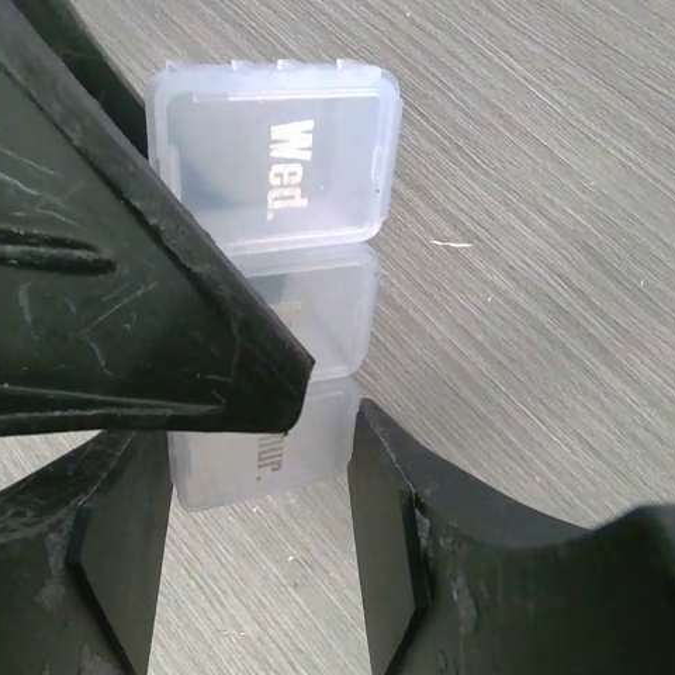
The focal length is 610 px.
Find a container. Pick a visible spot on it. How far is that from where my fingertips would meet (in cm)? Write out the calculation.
Where the fingertips would meet: at (258, 408), depth ≈ 14.9 cm
Container: at (273, 137), depth ≈ 9.3 cm
Ahead = object depth - fingertip depth = 9.3 - 14.9 = -5.6 cm
Right of the fingertips ≈ 0.4 cm
Down from the fingertips ≈ -4.8 cm
Total distance = √(ahead² + right² + down²) = √((-5.6)² + 0.4² + (-4.8)²) = 7.4 cm
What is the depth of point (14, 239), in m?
0.07
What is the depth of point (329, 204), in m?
0.10
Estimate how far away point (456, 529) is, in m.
0.07
